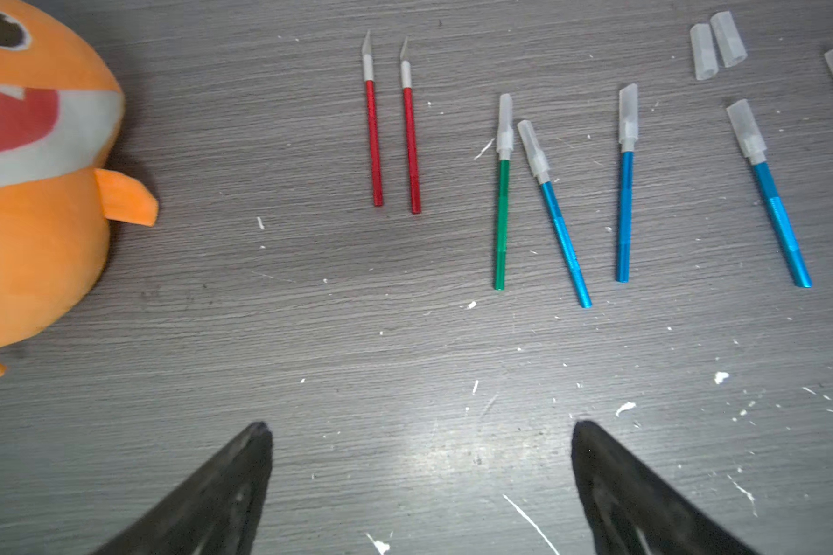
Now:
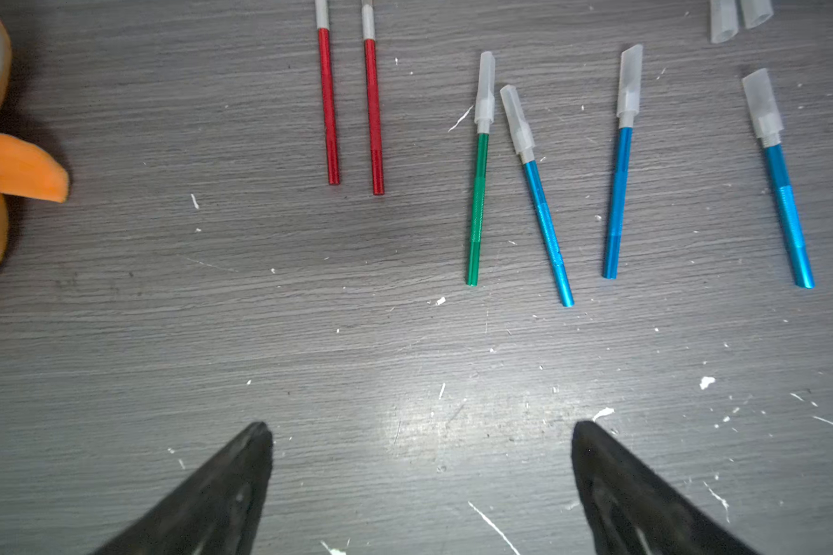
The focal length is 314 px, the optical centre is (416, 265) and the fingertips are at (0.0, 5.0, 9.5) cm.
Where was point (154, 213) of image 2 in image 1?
[226, 234]
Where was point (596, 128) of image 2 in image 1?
[601, 153]
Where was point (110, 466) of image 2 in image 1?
[178, 459]
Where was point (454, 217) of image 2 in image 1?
[481, 231]
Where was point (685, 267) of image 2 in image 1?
[691, 271]
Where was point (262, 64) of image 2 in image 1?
[318, 110]
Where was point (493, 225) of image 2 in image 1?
[515, 238]
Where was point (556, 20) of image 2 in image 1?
[562, 66]
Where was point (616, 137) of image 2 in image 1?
[619, 160]
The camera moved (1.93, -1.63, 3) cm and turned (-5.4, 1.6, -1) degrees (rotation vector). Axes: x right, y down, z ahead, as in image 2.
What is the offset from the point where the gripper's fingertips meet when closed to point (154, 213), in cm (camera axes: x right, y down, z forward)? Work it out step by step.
Match in image 1: (226, 234)
Lens distortion: small
Corrected for the turn = (226, 234) rotated by (5.4, -1.6, 1) degrees = (212, 199)
Shift in x = 212 - 154 = 58 px
Pixels from centre = 212 - 416 = -204 px
Depth = (focal length × move right - pixels from centre × move ahead) / shift = (314 × 1.93 - (-204) × 3) / 58 = (606.02 - (-612)) / 58 = 1218.02 / 58 = 21.0 cm
Right of the camera ≈ -17.6 cm
Down from the camera ≈ -3.2 cm
From the fingertips = (right, down, depth) - fingertips = (-17.6, -3.2, 21.0) - (0.0, 5.0, 9.5) = (-17.6, -8.2, 11.5) cm
Between the fingers? no
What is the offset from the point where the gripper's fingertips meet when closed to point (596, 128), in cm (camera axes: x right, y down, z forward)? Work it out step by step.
Match in image 1: (601, 153)
Lens distortion: small
Corrected for the turn = (601, 153) rotated by (5.4, -1.6, 1) degrees = (598, 124)
Shift in y = 124 - 128 = -4 px, too small to triangulate
Depth by eye ≈ 21.5 cm
Right of the camera ≈ 12.3 cm
Down from the camera ≈ -8.8 cm
From the fingertips = (right, down, depth) - fingertips = (12.3, -8.8, 21.5) - (0.0, 5.0, 9.5) = (12.3, -13.8, 12.0) cm
Between the fingers? no
